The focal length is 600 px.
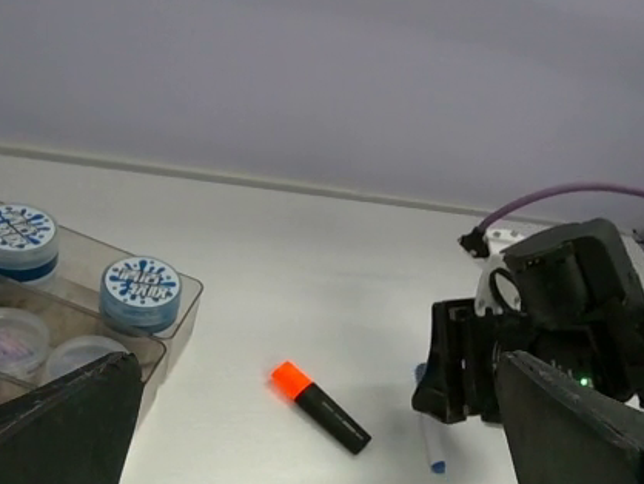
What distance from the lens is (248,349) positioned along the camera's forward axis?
568 millimetres

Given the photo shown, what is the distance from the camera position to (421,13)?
718mm

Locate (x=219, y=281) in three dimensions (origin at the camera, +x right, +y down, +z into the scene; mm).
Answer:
(-106, 41, 625)

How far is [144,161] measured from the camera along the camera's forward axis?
756 millimetres

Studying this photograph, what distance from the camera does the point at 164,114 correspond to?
0.735m

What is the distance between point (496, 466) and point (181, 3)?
22.33 inches

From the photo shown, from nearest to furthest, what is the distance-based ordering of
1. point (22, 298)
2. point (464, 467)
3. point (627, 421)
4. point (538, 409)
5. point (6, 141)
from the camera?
point (627, 421) < point (538, 409) < point (22, 298) < point (464, 467) < point (6, 141)

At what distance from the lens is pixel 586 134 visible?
883mm

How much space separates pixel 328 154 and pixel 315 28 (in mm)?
168

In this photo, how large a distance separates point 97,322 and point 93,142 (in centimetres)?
33.7

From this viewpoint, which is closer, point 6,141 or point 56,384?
point 56,384

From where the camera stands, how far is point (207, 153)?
77.7cm

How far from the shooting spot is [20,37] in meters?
0.649

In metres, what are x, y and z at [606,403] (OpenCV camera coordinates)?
(0.050, 0.028, 0.101)

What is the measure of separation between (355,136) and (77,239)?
0.398m

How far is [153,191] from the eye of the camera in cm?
70.8

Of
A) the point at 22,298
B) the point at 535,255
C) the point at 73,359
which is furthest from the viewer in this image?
the point at 22,298

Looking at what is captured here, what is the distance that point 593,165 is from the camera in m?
0.925

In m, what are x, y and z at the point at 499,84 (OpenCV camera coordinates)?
(0.232, -0.205, 0.799)

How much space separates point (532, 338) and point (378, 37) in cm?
45.3

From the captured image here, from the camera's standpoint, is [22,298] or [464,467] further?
[464,467]

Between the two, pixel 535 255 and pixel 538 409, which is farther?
pixel 535 255

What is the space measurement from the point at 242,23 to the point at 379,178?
28.3 cm
